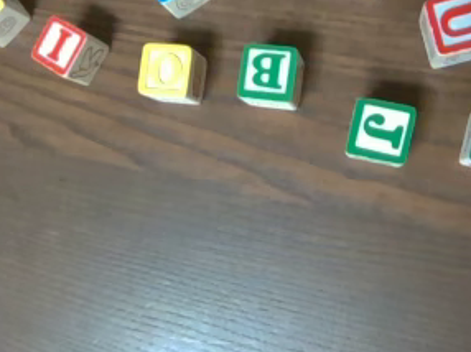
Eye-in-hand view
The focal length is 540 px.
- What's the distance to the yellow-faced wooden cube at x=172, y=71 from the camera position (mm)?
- ~303 mm
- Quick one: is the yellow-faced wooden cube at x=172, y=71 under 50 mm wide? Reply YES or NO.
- YES
